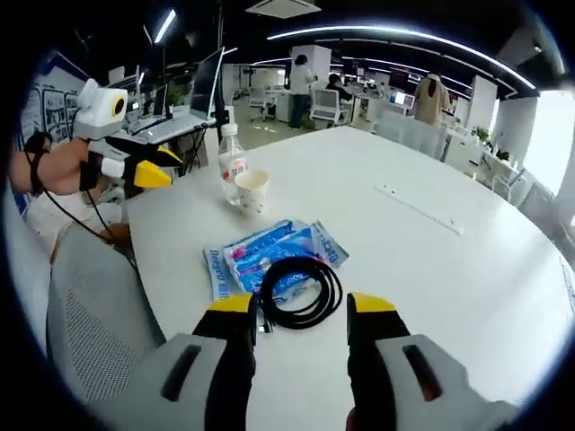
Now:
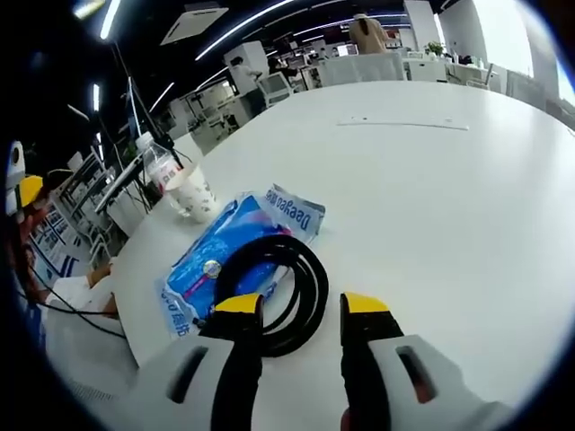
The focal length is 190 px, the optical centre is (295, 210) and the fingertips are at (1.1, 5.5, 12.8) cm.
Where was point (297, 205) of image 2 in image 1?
[332, 245]
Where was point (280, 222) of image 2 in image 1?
[319, 252]
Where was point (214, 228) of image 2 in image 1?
[270, 235]
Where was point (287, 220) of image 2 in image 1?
[322, 252]
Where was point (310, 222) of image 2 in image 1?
[337, 260]
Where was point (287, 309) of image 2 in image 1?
[311, 304]
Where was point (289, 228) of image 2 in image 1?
[323, 258]
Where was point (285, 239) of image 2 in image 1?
[319, 263]
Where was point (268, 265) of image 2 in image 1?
[303, 275]
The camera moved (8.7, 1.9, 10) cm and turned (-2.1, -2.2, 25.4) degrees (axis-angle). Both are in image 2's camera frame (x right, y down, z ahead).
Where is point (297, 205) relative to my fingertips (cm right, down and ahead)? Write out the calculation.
Same point in image 1: (332, 245)
Lens distortion: small
Without the rotation = (332, 245) rotated by (2.1, 2.2, -25.4) degrees = (349, 217)
Shift in x = 349 − 297 = 52 px
Pixels from centre = 349 − 295 = 54 px
Depth = (focal length × move right − pixels from centre × move ahead) / shift = (190 × 8.7 − 54 × 10) / 52 = (1653 − 540) / 52 = 1113 / 52 = 21.4 cm
Right of the camera = (x − centre x) × depth / focal length = (297 − 295) × 21.4 / 190 = 0.2 cm
Down from the camera = (y − centre y) × depth / focal length = (205 − 210) × 21.4 / 190 = -0.6 cm
From the fingertips = (right, down, depth) − fingertips = (0.2, -0.6, 21.4) − (1.1, 5.5, 12.8) = (-0.9, -6.1, 8.6) cm
Would closing now pinch that exact spot? no
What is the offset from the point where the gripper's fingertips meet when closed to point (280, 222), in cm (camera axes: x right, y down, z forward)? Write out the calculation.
Same point in image 1: (319, 252)
Lens distortion: small
Without the rotation = (319, 252) rotated by (2.1, 2.2, -25.4) degrees = (340, 229)
Shift in x = 340 − 280 = 60 px
Pixels from centre = 340 − 295 = 45 px
Depth = (focal length × move right − pixels from centre × move ahead) / shift = (190 × 8.7 − 45 × 10) / 60 = (1653 − 450) / 60 = 1203 / 60 = 20.1 cm
Right of the camera = (x − centre x) × depth / focal length = (280 − 295) × 20.1 / 190 = -1.6 cm
Down from the camera = (y − centre y) × depth / focal length = (222 − 210) × 20.1 / 190 = 1.3 cm
From the fingertips = (right, down, depth) − fingertips = (-1.6, 1.3, 20.1) − (1.1, 5.5, 12.8) = (-2.7, -4.2, 7.3) cm
Would closing now pinch that exact spot? no
